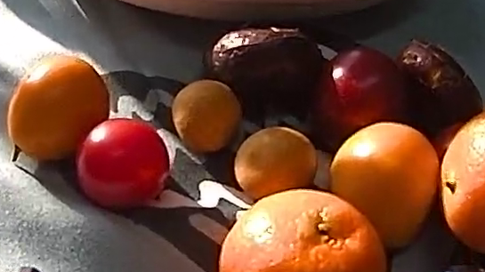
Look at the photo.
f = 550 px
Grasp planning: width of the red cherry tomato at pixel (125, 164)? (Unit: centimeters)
Roughly 3 cm.
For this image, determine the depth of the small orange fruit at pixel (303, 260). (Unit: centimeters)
Close to 13 cm.
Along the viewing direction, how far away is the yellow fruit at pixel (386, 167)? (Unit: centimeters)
I'd estimate 17 cm.
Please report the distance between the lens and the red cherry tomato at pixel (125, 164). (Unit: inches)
7 in or so.
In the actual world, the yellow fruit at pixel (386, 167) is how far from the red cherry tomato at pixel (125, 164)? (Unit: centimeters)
Roughly 8 cm.
